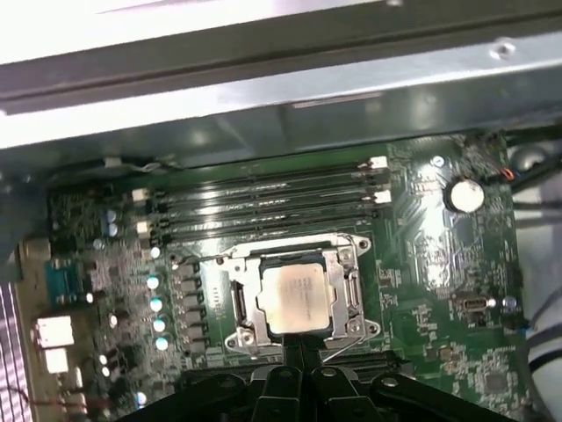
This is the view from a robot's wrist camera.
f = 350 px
which nearer the spot at pixel (240, 301) or the spot at pixel (306, 340): The spot at pixel (306, 340)
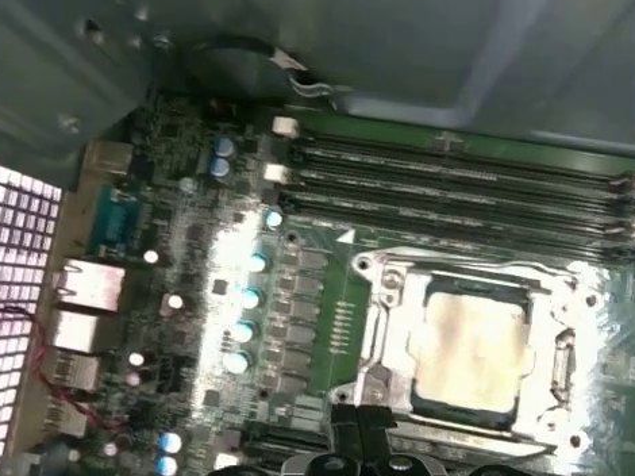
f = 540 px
which nearer the spot at pixel (391, 35) or the spot at pixel (95, 164): The spot at pixel (391, 35)
